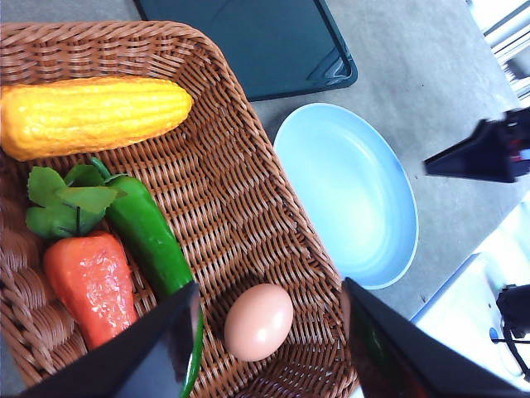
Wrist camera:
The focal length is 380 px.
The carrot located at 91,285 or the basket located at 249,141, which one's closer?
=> the carrot
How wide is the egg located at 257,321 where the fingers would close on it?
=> ~2.2 inches
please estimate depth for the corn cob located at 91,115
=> ~9.0 inches
